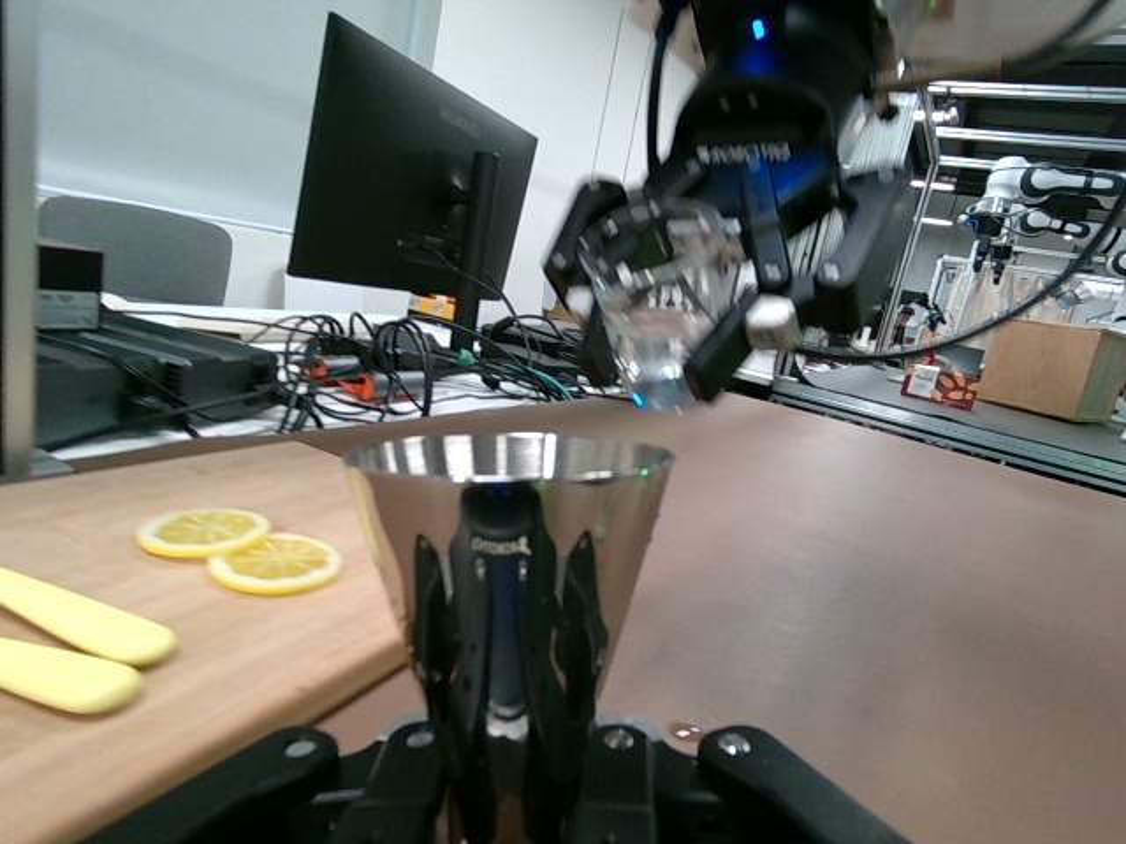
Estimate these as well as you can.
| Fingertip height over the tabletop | 8 cm |
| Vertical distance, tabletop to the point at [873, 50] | 29 cm |
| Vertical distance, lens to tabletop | 18 cm |
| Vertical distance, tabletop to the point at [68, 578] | 2 cm |
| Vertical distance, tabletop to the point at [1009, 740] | 0 cm |
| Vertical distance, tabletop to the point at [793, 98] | 26 cm |
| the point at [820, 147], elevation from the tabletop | 25 cm |
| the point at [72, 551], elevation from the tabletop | 2 cm |
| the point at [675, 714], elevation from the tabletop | 0 cm |
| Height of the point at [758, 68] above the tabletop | 27 cm |
